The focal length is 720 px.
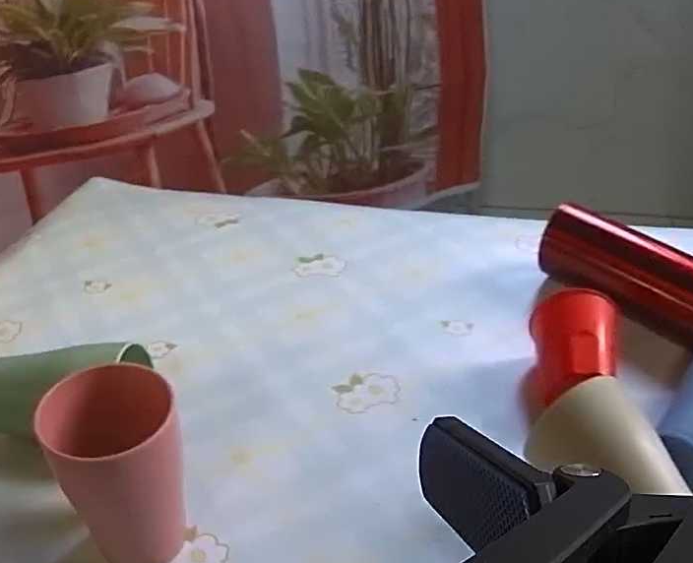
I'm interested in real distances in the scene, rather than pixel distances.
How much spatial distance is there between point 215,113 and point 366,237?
0.520m

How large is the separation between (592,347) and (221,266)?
32.7cm

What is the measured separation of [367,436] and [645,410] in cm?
19.2

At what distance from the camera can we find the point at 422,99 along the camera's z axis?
1220 mm

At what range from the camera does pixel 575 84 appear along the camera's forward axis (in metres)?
1.475

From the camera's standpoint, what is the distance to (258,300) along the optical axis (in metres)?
0.590

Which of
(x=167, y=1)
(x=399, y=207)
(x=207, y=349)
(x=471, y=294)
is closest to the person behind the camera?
(x=207, y=349)

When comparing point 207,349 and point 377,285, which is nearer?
point 207,349

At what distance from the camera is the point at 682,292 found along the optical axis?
1.644ft

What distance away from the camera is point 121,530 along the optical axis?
0.349 meters

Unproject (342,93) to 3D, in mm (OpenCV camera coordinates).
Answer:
(-2, -299, 1159)

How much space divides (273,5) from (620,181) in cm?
92.5

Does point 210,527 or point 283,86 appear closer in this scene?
point 210,527

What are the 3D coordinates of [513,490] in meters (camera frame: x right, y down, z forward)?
(0.026, 0.030, 0.104)

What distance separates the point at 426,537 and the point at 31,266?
443mm

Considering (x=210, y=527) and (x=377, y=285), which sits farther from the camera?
(x=377, y=285)

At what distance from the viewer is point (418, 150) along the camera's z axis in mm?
1266

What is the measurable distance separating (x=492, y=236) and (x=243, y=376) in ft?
0.896

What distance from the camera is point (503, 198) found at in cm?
164.0

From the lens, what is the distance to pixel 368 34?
1.126 m

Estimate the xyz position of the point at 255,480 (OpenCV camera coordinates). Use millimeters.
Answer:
(-52, 120, 432)

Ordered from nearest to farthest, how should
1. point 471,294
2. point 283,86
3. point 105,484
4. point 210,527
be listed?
1. point 105,484
2. point 210,527
3. point 471,294
4. point 283,86

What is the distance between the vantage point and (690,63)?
1406 mm
